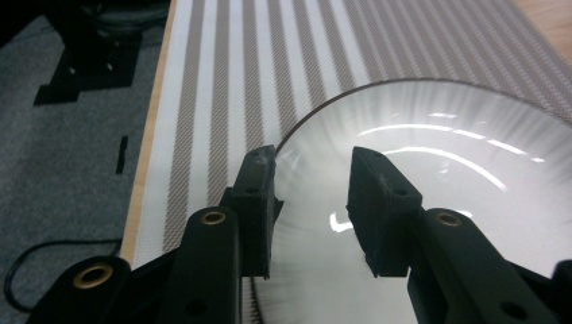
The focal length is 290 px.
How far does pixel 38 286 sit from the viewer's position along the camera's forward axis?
0.740m

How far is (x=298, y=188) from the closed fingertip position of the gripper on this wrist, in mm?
39

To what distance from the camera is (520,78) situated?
0.211 m

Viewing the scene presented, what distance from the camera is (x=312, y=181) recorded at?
0.157m

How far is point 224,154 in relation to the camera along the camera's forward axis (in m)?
0.182

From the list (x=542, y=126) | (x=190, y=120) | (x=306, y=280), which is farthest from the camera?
(x=190, y=120)

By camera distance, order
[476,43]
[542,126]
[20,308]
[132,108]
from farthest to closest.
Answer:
[132,108]
[20,308]
[476,43]
[542,126]

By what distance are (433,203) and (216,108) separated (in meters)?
0.148

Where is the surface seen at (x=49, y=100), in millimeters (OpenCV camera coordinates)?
(-860, -226, 1055)

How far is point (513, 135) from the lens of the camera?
16.1 centimetres

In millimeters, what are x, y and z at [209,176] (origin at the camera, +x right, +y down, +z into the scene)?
(-45, 8, 174)

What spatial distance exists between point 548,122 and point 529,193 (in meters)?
0.039

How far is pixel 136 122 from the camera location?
1000 millimetres

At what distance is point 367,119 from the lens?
171 millimetres

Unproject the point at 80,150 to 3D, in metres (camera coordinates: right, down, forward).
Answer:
(-0.670, -0.040, 0.946)

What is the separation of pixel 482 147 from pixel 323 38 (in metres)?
0.142

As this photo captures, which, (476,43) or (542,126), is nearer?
(542,126)

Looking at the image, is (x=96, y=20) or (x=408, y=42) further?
(x=96, y=20)

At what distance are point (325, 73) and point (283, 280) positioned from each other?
150 mm

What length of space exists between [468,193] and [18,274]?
1.029 metres

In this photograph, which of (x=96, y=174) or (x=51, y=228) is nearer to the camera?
(x=51, y=228)

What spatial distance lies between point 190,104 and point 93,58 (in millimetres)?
1147

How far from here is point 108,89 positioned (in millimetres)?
1078

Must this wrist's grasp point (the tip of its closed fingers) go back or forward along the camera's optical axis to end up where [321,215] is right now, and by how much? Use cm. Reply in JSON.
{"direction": "forward", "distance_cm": 3.9}

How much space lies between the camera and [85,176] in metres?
0.899

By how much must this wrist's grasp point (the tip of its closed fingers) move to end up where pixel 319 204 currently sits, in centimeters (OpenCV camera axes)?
(0.8, 1.5, 4.1)

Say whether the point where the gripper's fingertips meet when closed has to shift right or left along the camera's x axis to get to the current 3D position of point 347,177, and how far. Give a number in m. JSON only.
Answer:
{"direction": "right", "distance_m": 0.025}
